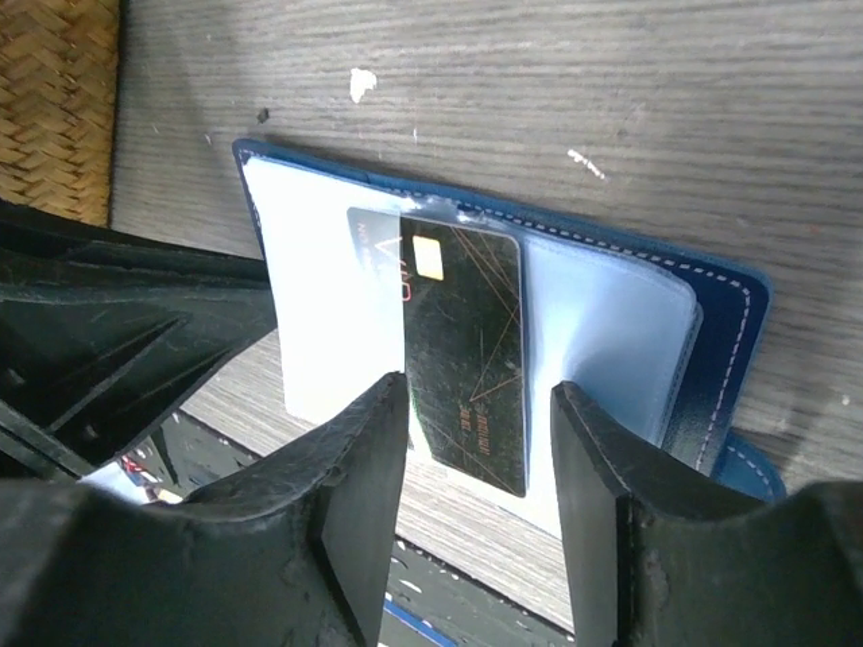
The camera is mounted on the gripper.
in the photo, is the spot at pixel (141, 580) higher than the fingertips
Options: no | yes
no
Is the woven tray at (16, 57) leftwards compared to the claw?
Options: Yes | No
Yes
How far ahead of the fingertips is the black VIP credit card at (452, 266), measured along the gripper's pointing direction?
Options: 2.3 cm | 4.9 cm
2.3 cm
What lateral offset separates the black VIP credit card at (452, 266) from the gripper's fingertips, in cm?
Left 0.6 cm.
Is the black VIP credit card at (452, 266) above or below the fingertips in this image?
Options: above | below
above
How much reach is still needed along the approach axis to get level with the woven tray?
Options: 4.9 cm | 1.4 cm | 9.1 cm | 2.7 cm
9.1 cm
